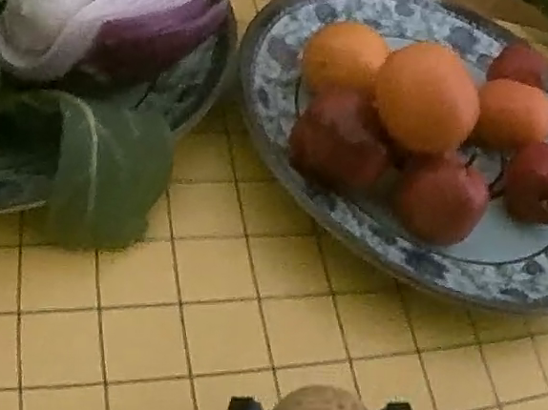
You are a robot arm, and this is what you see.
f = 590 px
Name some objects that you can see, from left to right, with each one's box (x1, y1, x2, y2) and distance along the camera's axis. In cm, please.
green leafy vegetable: [46, 92, 174, 249], 15.2 cm
orange fruit: [302, 21, 390, 93], 19.7 cm
orange fruit: [374, 43, 480, 154], 16.0 cm

